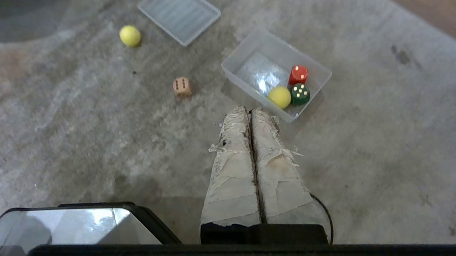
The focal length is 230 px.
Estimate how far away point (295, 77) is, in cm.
65.6
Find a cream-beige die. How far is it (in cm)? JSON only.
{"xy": [182, 86], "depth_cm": 68.3}
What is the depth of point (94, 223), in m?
0.39
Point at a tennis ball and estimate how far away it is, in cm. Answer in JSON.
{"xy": [279, 97], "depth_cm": 63.5}
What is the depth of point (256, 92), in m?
0.64
